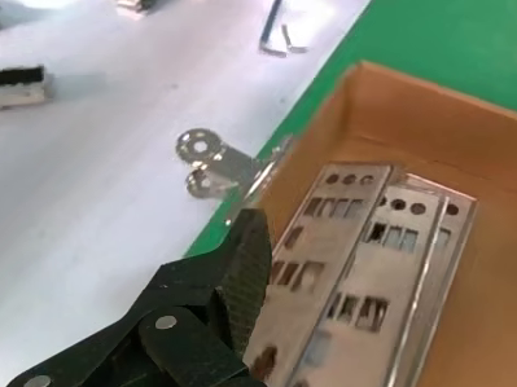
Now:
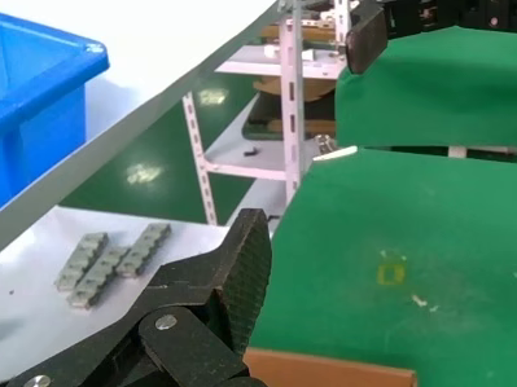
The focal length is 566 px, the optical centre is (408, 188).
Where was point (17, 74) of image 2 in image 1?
out of view
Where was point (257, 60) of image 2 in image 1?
out of view
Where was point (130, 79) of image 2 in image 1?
out of view
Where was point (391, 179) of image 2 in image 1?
out of view
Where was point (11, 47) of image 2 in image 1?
out of view
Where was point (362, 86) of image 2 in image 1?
out of view
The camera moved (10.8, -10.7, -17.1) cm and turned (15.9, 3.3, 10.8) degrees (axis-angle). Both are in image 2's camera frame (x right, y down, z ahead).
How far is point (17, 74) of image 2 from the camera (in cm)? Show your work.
Same point in image 1: out of view, so can't triangulate
Depth ≈ 36.9 cm
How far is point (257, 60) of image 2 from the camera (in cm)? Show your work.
Same point in image 1: out of view, so can't triangulate
Depth ≈ 147.9 cm
